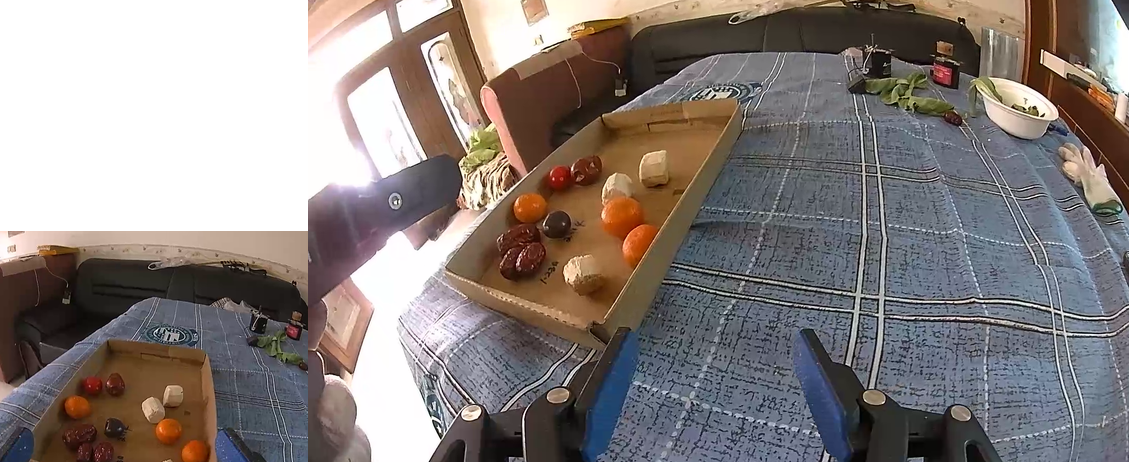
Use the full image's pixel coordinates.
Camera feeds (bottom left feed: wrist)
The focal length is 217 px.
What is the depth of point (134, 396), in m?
0.336
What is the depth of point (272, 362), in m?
0.429
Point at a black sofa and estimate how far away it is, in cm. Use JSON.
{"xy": [161, 287], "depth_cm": 144.0}
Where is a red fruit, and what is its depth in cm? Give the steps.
Position in the image: (92, 385)
Endpoints: (81, 386), (102, 386)
Apparent size = 102 - 81 = 21 px
Real size: about 3.3 cm
Depth = focal length * real size / apparent size = 217 * 3.3 / 21 = 34.1 cm
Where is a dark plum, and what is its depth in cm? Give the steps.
Position in the image: (114, 427)
Endpoints: (104, 426), (126, 430)
Apparent size = sqrt((126 - 104)^2 + (430 - 426)^2) = 22 px
Real size: about 2.8 cm
Depth = focal length * real size / apparent size = 217 * 2.8 / 22 = 27.6 cm
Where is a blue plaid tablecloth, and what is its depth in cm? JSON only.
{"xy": [283, 410], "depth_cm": 30.0}
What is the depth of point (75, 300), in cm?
169.8
